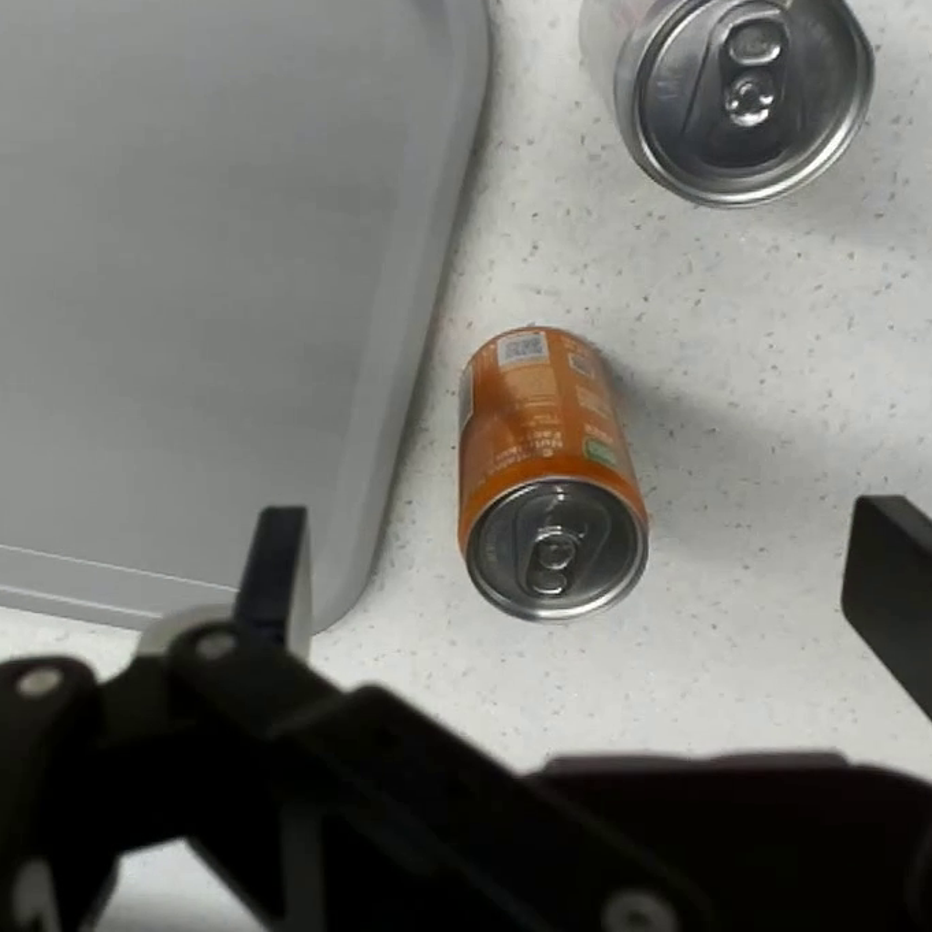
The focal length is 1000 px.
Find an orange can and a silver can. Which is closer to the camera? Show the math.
Orange can: pixel (554, 519), depth ≈ 29.2 cm
Silver can: pixel (726, 44), depth ≈ 22.2 cm
Compare the depths: 22.2 < 29.2
Answer: silver can
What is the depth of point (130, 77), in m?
0.331
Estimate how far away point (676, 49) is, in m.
0.225
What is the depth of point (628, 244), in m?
0.354
